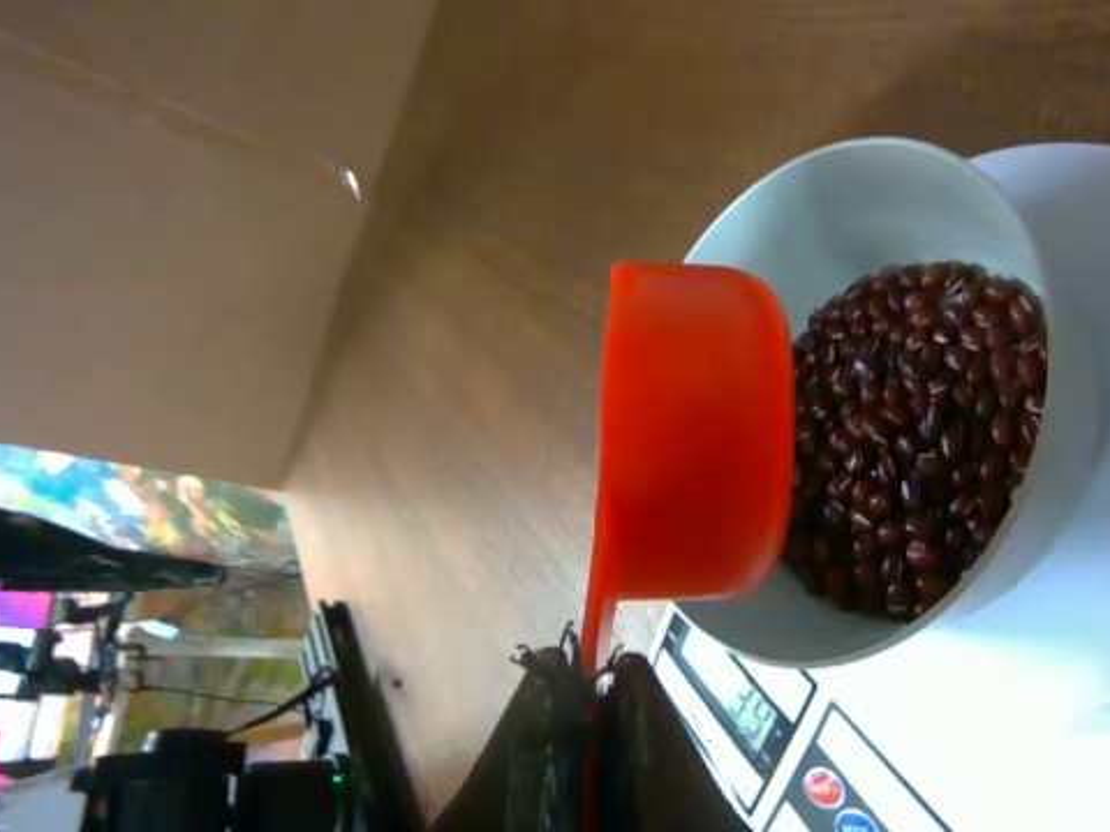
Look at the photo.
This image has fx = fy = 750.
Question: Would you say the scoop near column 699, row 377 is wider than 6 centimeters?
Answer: nope

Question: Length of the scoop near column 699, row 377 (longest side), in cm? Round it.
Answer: Estimated 5 centimeters.

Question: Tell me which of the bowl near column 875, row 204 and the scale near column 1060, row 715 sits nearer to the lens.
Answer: The scale, it seems.

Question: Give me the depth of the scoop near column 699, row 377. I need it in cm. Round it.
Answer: The camera is 10 centimeters from the scoop near column 699, row 377.

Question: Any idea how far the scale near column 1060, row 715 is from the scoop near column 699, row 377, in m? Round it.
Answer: Roughly 0.12 meters in a straight line.

